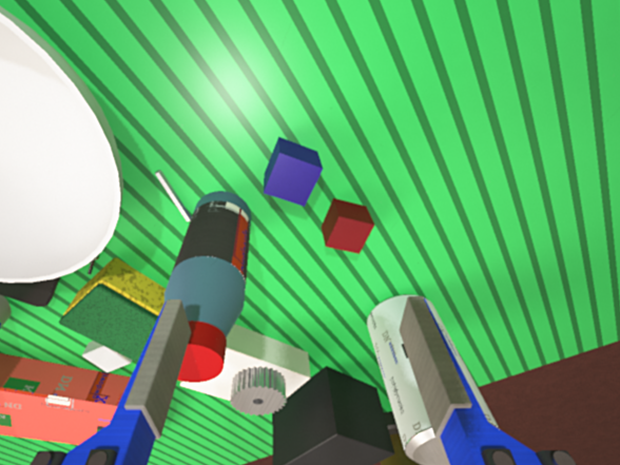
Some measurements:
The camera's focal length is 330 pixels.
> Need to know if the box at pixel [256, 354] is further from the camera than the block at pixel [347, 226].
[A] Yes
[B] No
[A]
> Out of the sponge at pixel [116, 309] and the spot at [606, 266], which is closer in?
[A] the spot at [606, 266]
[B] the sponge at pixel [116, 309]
[B]
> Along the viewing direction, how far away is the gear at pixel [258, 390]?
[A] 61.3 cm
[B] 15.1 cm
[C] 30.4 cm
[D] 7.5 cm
[C]
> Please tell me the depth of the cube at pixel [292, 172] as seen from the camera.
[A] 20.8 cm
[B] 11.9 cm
[A]
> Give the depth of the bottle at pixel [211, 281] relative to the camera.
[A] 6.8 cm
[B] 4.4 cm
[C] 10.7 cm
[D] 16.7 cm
[D]
